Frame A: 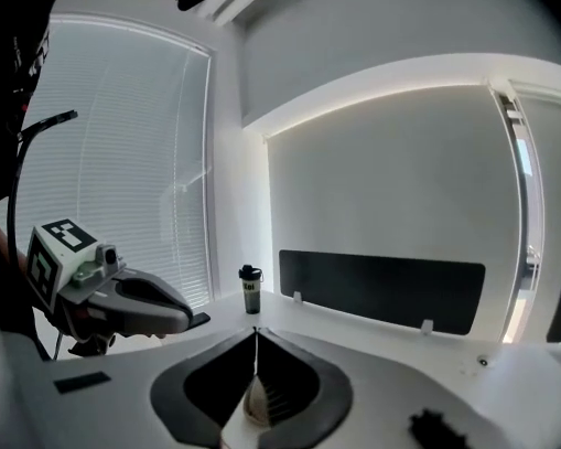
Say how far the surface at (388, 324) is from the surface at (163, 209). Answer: 106.9 centimeters
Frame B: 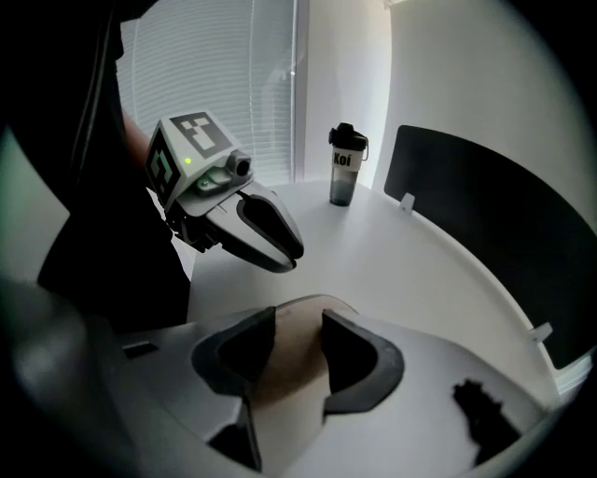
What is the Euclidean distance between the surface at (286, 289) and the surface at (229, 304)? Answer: 8.7 centimeters
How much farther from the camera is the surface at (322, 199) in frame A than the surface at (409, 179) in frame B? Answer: 54.0 centimeters
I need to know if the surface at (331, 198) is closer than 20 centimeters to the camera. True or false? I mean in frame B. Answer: False
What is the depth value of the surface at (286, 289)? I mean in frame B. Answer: 19.9 centimeters
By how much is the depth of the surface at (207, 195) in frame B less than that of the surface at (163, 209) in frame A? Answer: 55.2 centimeters
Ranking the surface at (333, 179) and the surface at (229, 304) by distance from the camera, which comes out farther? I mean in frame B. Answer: The surface at (333, 179)
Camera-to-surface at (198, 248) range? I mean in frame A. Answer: 78.7 centimeters
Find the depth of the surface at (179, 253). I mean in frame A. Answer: 70.7 centimeters
